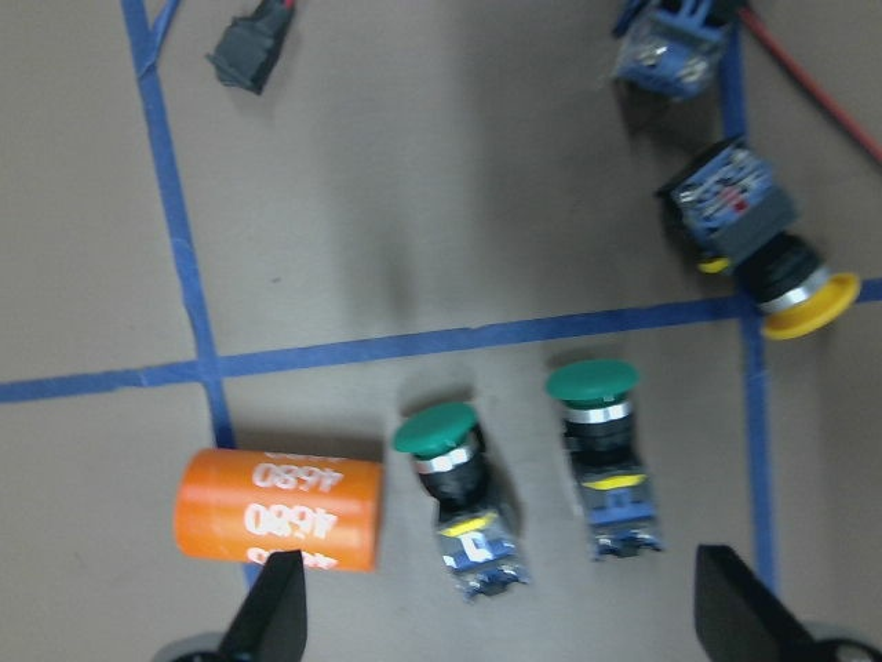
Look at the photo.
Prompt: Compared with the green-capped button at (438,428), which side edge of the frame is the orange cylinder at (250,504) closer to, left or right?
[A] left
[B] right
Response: [A]

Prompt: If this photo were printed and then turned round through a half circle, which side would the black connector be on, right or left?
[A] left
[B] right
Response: [B]

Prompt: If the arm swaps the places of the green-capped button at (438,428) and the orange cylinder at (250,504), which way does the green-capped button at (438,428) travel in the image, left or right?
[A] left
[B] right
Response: [A]

